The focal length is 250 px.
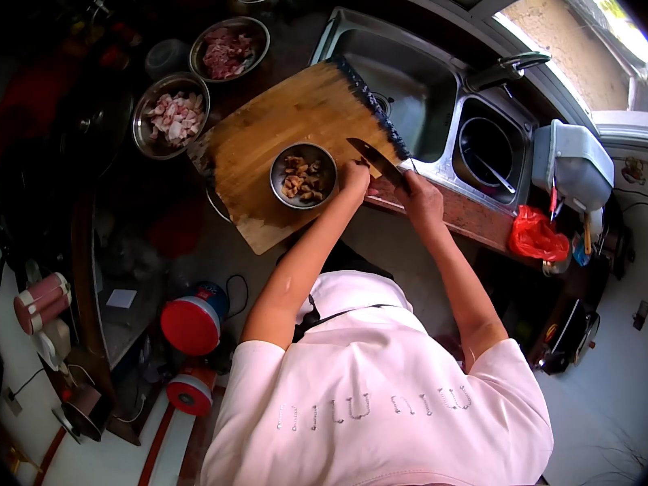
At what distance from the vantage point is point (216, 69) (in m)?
0.440

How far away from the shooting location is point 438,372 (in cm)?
21.0

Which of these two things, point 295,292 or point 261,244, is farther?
point 261,244

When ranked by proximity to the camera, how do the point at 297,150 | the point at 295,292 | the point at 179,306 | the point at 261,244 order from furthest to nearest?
1. the point at 179,306
2. the point at 261,244
3. the point at 297,150
4. the point at 295,292

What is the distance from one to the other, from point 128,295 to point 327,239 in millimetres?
1358

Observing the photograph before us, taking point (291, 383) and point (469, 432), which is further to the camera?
point (291, 383)

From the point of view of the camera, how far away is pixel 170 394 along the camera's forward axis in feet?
3.680

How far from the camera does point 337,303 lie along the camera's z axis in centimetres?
39.2

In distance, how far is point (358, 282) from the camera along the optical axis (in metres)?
0.454

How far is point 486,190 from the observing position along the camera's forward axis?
746 mm

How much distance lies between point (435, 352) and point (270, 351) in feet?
0.613

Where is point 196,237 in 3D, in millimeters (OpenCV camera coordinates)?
(-687, -35, 1228)

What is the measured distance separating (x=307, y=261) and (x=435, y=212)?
10.20 inches

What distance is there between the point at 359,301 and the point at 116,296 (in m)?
1.417

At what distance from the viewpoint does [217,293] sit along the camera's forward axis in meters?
1.318

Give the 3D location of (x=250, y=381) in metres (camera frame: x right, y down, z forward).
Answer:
(-0.076, 0.141, 0.220)

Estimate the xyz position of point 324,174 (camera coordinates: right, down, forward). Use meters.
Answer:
(0.001, -0.142, 0.507)

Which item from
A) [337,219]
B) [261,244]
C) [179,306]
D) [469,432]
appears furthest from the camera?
[179,306]

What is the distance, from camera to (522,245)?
0.632 m

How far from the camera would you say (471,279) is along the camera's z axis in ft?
1.264

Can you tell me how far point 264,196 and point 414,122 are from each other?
565 mm

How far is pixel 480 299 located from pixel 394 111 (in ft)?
2.182

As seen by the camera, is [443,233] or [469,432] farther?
[443,233]
